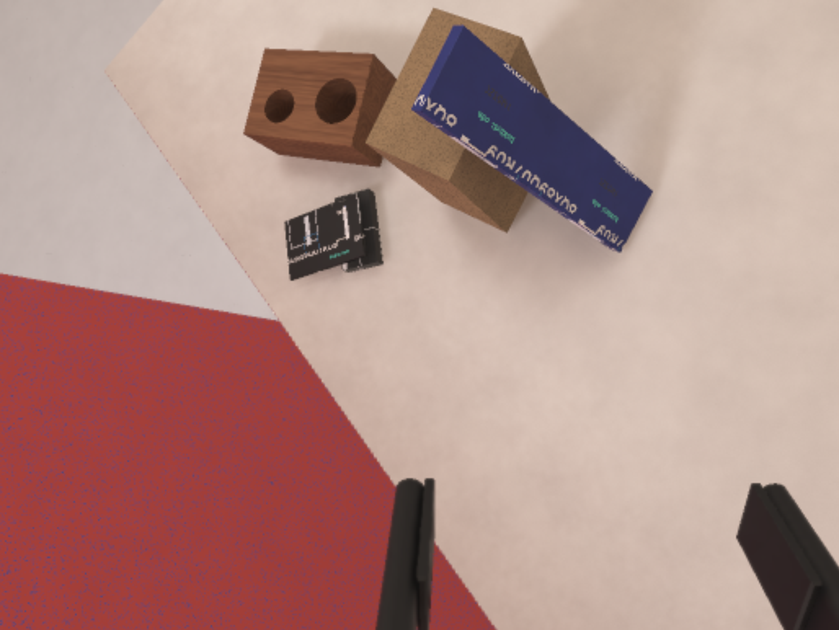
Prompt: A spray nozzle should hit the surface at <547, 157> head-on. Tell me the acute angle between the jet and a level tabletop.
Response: 31 degrees.

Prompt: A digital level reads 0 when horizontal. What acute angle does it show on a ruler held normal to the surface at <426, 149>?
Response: 90 degrees.

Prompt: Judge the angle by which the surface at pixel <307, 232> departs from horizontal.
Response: 11 degrees.

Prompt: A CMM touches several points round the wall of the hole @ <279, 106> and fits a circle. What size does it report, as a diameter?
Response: 32 millimeters.

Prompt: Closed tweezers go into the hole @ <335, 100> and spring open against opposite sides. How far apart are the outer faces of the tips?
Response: 42 millimeters.

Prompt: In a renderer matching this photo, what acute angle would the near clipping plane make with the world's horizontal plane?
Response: 24 degrees.

